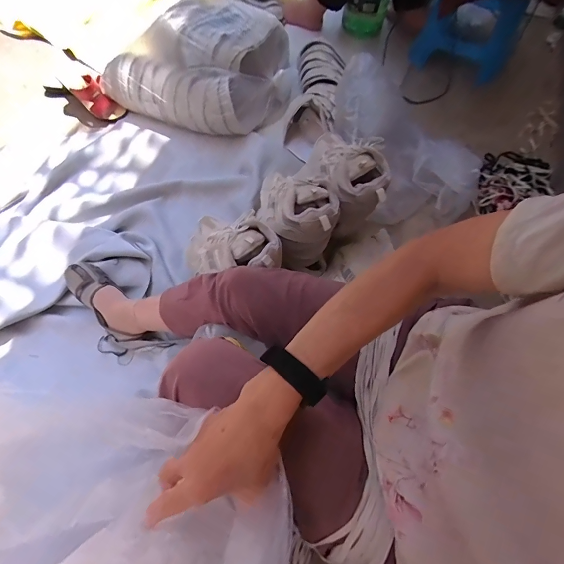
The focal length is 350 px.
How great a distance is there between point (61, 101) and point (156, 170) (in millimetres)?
429

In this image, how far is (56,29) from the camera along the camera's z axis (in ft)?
4.595

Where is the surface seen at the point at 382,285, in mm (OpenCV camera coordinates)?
(93, 3, 327)

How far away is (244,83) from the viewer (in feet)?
3.473

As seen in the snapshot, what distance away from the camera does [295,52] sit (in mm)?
1365

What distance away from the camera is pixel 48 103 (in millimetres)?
1154

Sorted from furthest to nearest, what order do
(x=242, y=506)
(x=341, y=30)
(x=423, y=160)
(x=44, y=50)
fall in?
(x=341, y=30), (x=44, y=50), (x=423, y=160), (x=242, y=506)

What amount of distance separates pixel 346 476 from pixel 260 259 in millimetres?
378

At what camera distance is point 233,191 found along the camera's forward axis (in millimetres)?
966

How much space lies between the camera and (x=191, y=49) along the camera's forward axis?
992 millimetres

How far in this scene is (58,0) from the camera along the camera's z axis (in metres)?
1.431

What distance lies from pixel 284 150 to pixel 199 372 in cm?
90.3

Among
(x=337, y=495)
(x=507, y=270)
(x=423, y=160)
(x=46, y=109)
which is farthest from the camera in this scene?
(x=46, y=109)

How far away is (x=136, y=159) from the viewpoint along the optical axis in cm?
107.7

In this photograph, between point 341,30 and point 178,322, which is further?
point 341,30

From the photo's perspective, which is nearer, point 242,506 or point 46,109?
point 242,506

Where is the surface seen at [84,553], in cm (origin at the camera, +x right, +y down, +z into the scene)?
(-14.6, 20.1, 26.1)

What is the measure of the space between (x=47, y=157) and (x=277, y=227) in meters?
0.823

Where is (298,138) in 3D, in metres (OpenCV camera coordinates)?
(0.052, -0.451, 1.109)

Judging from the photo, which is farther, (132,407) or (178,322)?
(178,322)

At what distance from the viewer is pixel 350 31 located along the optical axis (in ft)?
4.622

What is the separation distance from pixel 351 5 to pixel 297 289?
1.385 meters

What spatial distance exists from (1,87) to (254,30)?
888 millimetres
